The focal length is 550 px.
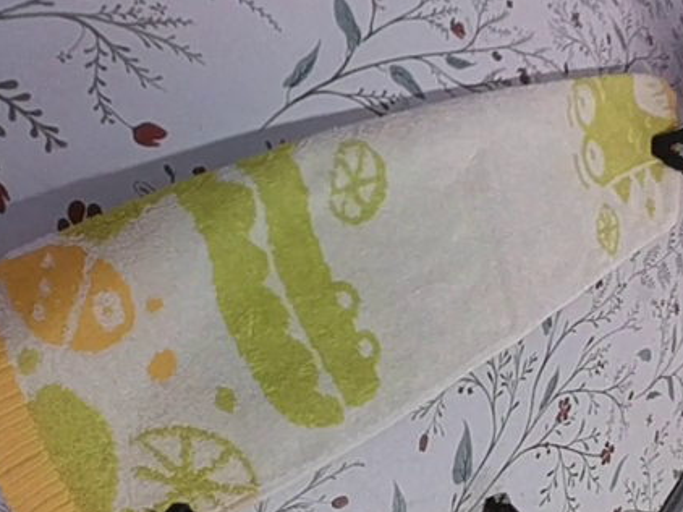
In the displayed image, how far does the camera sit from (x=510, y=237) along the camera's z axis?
10.65 inches

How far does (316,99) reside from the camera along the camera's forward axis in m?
0.219

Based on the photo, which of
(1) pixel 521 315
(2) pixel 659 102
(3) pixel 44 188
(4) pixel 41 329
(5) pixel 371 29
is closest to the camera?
(4) pixel 41 329

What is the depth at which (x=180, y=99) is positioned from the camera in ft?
0.614

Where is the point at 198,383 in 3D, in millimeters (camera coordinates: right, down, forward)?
(-48, 43, 177)

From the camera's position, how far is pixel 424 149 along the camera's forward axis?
0.235 m

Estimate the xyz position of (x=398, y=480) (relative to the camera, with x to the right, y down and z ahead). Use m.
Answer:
(0.026, 0.100, 0.233)

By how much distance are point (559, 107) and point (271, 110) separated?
0.597ft

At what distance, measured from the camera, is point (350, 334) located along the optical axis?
0.701 ft

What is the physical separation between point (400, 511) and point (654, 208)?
296mm

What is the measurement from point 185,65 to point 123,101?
0.027 meters

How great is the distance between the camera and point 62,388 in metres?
0.146

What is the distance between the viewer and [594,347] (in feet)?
1.073

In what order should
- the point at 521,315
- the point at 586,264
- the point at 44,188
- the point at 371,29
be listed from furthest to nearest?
the point at 586,264, the point at 521,315, the point at 371,29, the point at 44,188

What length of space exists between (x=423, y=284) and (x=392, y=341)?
0.096 feet

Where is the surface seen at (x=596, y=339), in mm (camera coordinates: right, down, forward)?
(164, 54, 328)

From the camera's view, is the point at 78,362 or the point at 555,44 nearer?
the point at 78,362

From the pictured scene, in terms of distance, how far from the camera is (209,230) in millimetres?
173

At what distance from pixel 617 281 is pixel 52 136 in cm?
34.4

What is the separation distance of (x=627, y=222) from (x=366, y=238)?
0.736 ft

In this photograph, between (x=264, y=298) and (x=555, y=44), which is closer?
(x=264, y=298)

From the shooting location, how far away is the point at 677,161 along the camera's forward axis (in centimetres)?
36.8
